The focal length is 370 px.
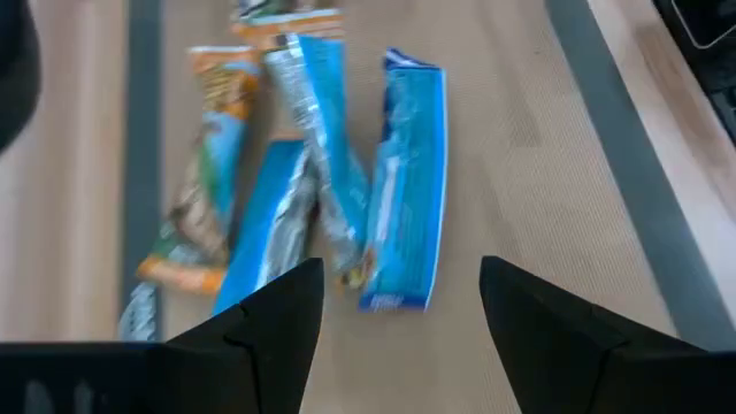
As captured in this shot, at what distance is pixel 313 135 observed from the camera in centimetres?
16.8

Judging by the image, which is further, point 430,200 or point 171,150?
point 171,150

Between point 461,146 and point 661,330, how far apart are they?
0.13 m

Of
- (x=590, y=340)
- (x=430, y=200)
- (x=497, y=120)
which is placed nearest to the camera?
(x=590, y=340)

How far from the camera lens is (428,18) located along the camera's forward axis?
23.6 centimetres

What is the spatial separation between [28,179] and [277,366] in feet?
0.80

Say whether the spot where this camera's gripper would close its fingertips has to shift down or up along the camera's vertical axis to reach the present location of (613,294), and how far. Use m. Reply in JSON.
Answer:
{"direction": "down", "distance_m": 0.022}

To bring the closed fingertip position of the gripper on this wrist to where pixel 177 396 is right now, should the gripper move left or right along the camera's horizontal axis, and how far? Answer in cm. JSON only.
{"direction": "left", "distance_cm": 3.0}

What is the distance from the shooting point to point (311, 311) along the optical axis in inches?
3.54

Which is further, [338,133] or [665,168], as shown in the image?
[665,168]

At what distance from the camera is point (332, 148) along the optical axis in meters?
0.17

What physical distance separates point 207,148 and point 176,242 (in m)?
0.05

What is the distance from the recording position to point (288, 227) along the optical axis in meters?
0.18

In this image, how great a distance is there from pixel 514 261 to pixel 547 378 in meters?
0.12

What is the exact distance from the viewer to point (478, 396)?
0.560 feet

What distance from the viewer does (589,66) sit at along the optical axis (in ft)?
0.72

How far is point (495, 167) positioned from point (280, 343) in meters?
0.17

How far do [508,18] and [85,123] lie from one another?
0.27 meters

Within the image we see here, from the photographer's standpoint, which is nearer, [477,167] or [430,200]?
[430,200]

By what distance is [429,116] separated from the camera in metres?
0.18

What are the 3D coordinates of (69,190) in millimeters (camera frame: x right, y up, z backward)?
(-175, 12, -213)

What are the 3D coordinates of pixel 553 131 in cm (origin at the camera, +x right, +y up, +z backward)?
(10.3, 4.5, -20.8)

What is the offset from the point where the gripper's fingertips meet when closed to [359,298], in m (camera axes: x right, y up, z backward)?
(-0.016, -0.024, -0.075)

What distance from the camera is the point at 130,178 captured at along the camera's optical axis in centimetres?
21.3

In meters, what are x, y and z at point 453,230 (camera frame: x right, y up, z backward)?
(0.043, -0.010, -0.194)

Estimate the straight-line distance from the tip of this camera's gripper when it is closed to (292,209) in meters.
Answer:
0.09

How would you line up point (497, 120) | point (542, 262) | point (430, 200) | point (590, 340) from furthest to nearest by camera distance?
point (497, 120), point (542, 262), point (430, 200), point (590, 340)
